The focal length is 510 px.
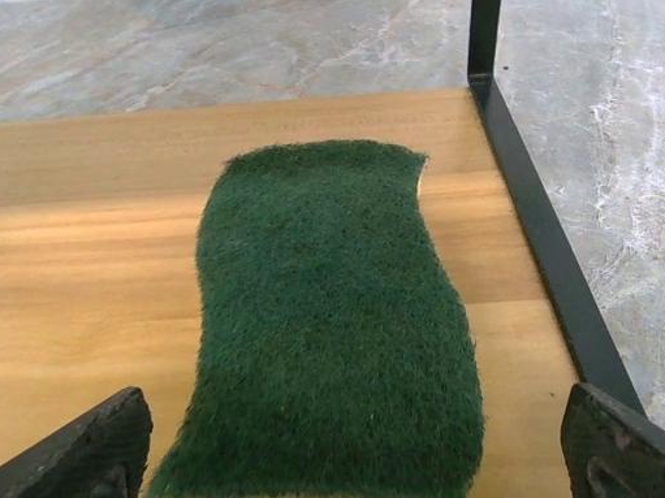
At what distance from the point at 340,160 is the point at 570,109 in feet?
0.438

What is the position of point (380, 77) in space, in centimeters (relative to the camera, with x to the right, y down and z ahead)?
(2.5, -9.0, 26.3)

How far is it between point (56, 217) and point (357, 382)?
143mm

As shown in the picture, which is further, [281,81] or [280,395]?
[281,81]

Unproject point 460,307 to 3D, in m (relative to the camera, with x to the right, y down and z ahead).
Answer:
(0.032, 0.015, 0.127)

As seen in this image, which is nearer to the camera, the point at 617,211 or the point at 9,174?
the point at 617,211

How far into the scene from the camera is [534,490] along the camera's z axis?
116 millimetres

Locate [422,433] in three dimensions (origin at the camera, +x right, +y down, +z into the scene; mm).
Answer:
(18, 38, 105)

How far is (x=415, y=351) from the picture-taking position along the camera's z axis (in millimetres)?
115

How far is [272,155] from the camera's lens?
16.9 cm

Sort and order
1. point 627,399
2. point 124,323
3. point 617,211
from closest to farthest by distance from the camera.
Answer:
point 627,399, point 124,323, point 617,211

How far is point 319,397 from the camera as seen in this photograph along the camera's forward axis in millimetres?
111

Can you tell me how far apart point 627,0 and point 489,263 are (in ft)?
0.810

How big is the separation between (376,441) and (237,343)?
0.040m

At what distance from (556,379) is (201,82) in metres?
0.230

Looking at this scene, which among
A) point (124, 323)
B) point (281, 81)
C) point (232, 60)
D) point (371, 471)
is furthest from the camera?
point (232, 60)

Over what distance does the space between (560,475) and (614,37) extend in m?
0.251

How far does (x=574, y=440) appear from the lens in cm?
9.0

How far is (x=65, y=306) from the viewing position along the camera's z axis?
16.5 cm

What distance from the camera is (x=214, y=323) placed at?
0.129 metres

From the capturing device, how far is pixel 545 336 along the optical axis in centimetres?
14.1

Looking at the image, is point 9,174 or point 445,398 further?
point 9,174

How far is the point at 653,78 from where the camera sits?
9.47 inches
